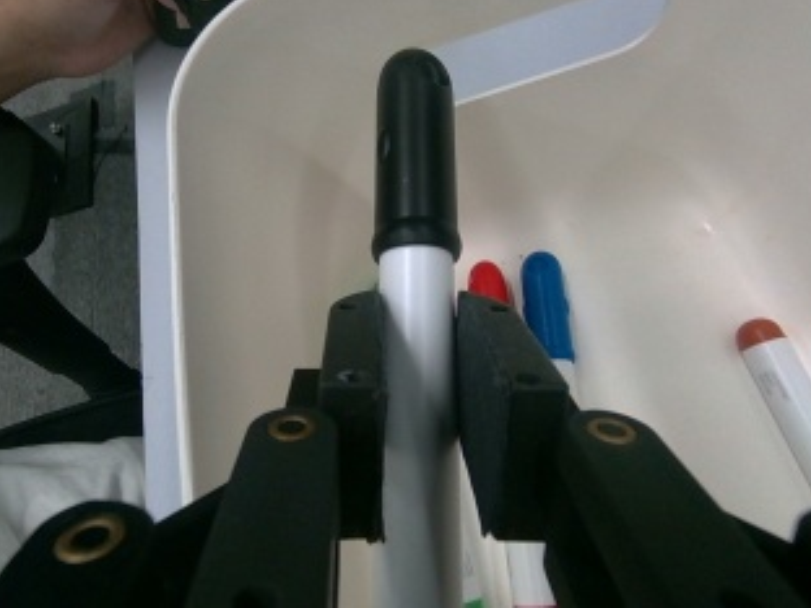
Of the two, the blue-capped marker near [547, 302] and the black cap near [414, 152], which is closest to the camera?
Closer: the black cap
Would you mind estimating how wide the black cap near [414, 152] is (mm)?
Around 15 mm across.
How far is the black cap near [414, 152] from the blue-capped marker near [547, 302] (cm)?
Looks like 13.0 cm.
